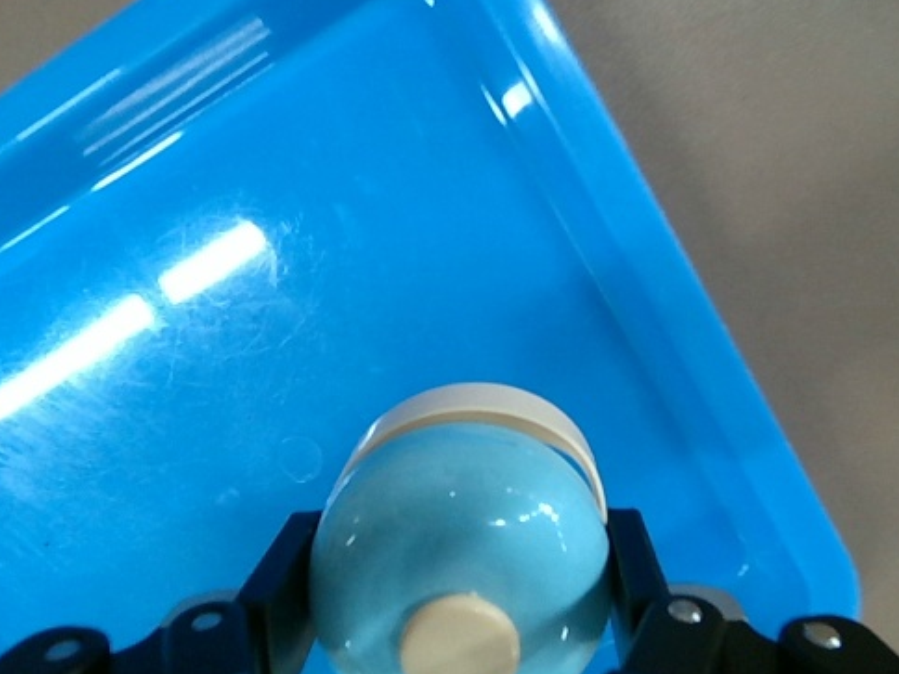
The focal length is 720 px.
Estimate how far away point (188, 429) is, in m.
0.235
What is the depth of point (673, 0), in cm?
20.6
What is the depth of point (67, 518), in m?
0.243
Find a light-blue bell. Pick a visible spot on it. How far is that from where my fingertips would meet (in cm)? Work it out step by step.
Where the fingertips would meet: at (463, 541), depth: about 16.4 cm
Light-blue bell: at (457, 572), depth: about 11.8 cm
Ahead = object depth - fingertip depth = 11.8 - 16.4 = -4.6 cm
Right of the fingertips: about 0.2 cm
Down from the fingertips: about -1.1 cm
Straight-line distance = sqrt(ahead^2 + right^2 + down^2) = sqrt((-4.6)^2 + 0.2^2 + (-1.1)^2) = 4.7 cm
